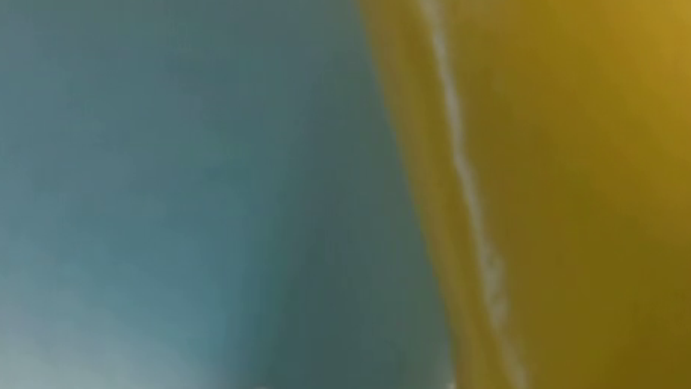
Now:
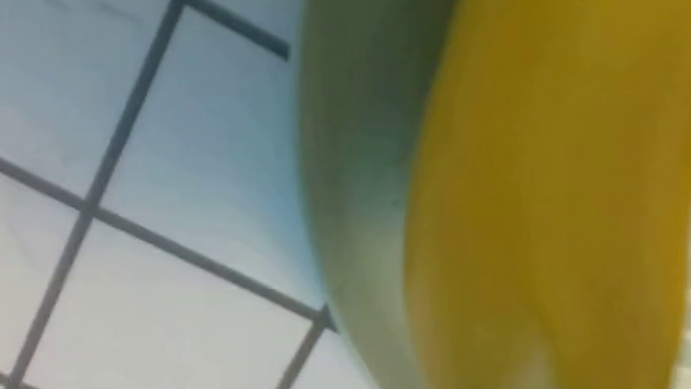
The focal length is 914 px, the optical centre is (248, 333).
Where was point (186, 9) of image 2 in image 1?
out of view
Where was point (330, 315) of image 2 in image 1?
out of view
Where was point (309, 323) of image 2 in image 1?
out of view
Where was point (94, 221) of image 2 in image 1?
out of view
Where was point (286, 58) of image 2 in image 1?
out of view
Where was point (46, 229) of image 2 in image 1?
out of view
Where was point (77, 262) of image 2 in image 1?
out of view
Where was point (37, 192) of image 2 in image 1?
out of view
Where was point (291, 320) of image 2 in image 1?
out of view
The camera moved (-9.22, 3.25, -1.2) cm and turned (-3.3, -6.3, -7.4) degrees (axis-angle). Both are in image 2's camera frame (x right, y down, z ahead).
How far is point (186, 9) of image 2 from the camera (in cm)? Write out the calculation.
Same point in image 1: out of view, so can't triangulate
Depth by eye ≈ 16.0 cm
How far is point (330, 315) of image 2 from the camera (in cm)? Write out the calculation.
Same point in image 1: out of view, so can't triangulate
Depth by eye ≈ 18.3 cm
